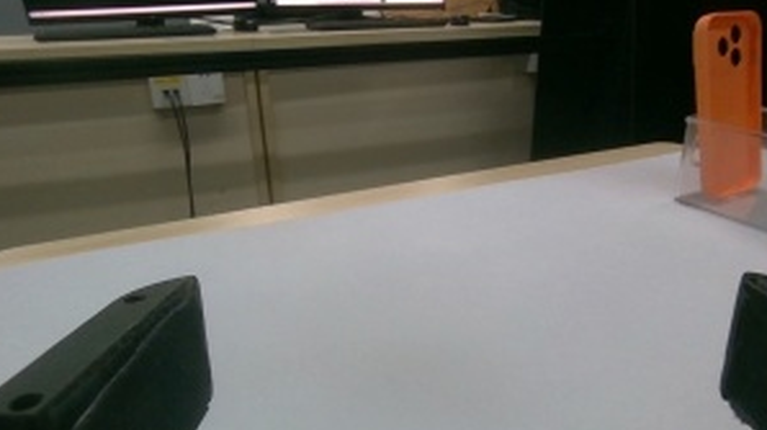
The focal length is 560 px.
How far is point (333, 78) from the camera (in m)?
1.53
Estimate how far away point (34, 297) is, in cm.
33.1
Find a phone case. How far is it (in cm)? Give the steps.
Pixel: (724, 29)
Edge pixels: (727, 14), (727, 196)
Apparent size = 196 - 14 = 182 px
True size: about 15.0 cm
Distance from the camera = focal length * true size / apparent size = 560 * 15.0 / 182 = 46.2 cm
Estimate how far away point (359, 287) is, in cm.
34.5
